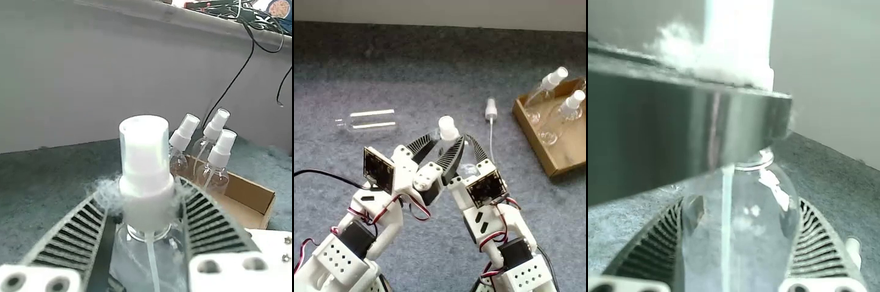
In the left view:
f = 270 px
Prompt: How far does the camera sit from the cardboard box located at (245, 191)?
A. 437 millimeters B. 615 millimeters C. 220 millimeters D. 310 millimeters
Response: A. 437 millimeters

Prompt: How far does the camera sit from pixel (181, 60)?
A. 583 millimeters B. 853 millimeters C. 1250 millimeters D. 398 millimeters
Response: A. 583 millimeters

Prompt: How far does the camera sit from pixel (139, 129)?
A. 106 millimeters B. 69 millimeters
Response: A. 106 millimeters

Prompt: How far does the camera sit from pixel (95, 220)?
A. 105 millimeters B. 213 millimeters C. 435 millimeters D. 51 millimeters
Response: A. 105 millimeters

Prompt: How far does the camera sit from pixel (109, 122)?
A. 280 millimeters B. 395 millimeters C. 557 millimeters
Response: C. 557 millimeters

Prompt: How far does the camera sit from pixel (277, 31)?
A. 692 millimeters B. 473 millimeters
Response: A. 692 millimeters

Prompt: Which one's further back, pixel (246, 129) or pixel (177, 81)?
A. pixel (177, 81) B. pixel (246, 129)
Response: B. pixel (246, 129)

